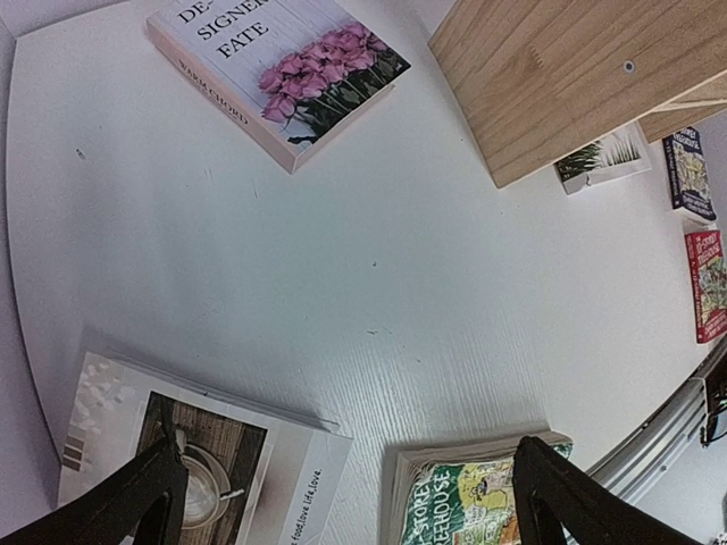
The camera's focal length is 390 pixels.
Operator: Can you tell if the coffee-cup book at 250,443 is closer to the camera than the pink-flower book at 284,68? (yes/no)
Robot: yes
Operator: Can you tell if the green Treehouse paperback at 466,500 is closer to the camera than the point at 492,281? (yes/no)
Robot: yes
Operator: Can you tell if the point at 155,190 is closer to the camera than the point at 518,503? (yes/no)
Robot: no
Operator: What is the depth value of the point at 356,503? Roughly is fine. Say it as you would aloud.
Robot: thirty-two centimetres
Operator: distance the point at 492,281 and the point at 208,377
Roughly is fine. Say it as you would aloud.
Robot: twenty-nine centimetres
Operator: The green Treehouse paperback at 466,500 and the coffee-cup book at 250,443: distance? Roughly is fine. Say it as you would aloud.
Robot: twenty-one centimetres
